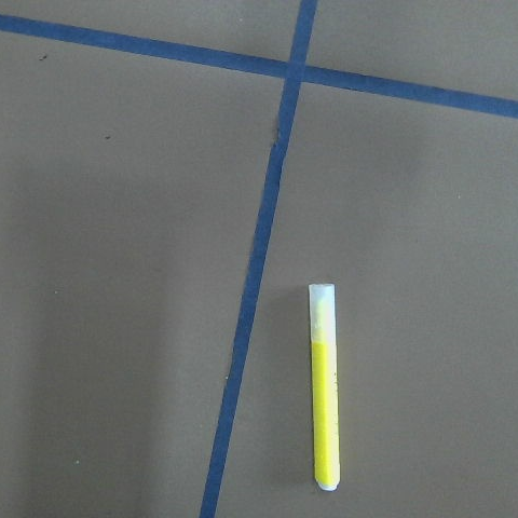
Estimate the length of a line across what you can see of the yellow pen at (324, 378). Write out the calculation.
True size ≈ 13.3 cm
Edges: (322, 284), (327, 490)
Size in the image = √((327 - 322)² + (490 - 284)²) = 206 px
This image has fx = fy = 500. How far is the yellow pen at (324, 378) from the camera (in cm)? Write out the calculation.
Distance = focal length · true size / size in the image = 500 · 13.3 / 206 = 32.3 cm
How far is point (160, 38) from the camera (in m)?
0.32
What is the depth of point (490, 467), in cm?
32.3
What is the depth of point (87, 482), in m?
0.34
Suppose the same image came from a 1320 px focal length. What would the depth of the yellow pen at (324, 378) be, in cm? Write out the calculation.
Distance = focal length · true size / size in the image = 1320 · 13.3 / 206 = 85.2 cm
